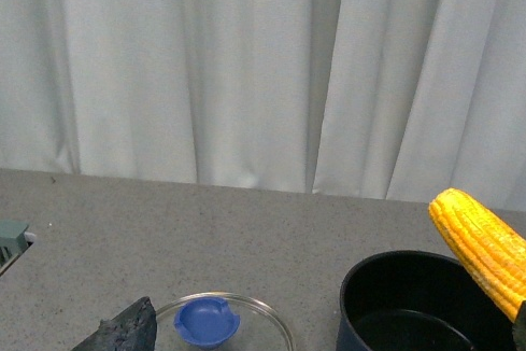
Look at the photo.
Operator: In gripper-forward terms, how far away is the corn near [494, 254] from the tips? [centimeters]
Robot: 16.7 centimeters along the approach axis.
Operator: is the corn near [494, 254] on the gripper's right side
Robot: yes
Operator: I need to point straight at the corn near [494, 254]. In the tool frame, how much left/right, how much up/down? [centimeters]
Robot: Move 12.8 centimeters to the right and 9.0 centimeters down.
